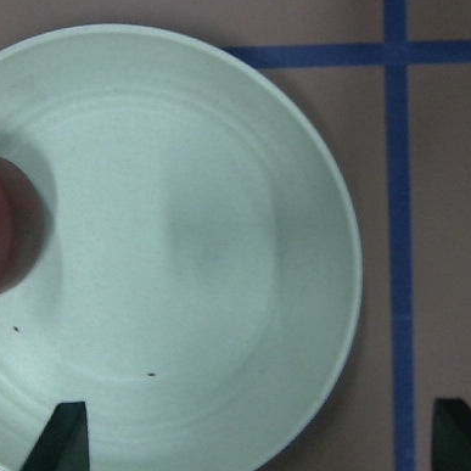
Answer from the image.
[INFO] fingertip distance (the mint-green plate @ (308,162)): 4.3 inches.
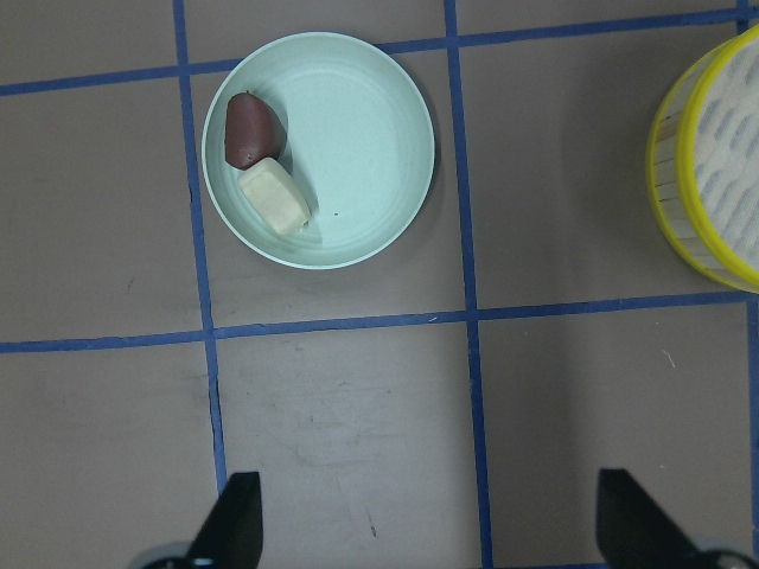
[INFO] fingertip distance (the buns): 13.2 inches.
